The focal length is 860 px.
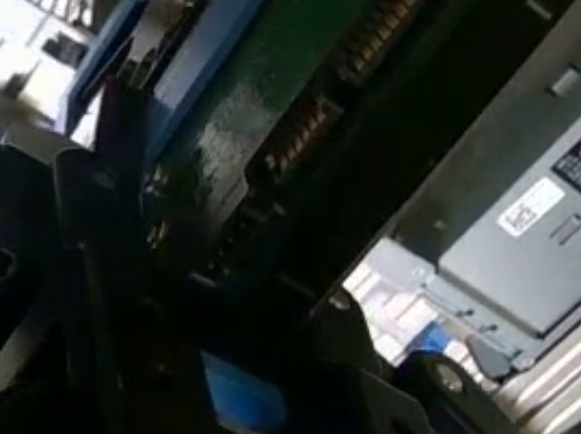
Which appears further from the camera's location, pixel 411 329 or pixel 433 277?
pixel 411 329

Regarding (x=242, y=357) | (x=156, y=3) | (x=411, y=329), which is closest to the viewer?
(x=242, y=357)

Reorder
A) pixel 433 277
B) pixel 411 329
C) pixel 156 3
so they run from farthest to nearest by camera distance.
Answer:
pixel 411 329, pixel 433 277, pixel 156 3

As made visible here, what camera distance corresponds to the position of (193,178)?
0.408 ft

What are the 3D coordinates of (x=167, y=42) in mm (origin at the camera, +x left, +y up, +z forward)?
(23, 33, 158)

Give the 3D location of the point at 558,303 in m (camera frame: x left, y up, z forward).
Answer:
(-0.113, -0.037, 0.390)

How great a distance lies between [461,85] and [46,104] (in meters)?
0.407

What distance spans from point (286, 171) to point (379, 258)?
9.82 inches

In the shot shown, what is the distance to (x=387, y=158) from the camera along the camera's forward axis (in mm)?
112

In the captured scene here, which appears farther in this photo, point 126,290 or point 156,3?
point 156,3

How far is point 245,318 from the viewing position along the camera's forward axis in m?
0.119

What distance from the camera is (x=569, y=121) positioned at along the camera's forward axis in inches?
13.85

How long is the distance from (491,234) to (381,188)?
0.862ft

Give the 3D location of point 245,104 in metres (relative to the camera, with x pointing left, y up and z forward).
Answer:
(0.007, 0.016, 0.121)

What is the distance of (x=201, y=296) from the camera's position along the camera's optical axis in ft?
0.382

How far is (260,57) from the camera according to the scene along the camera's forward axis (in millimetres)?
123

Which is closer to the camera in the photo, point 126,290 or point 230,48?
point 126,290

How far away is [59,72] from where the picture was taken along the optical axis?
46.9 cm

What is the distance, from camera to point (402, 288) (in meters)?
0.369

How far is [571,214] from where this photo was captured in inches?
14.51

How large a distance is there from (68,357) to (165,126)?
0.180 feet
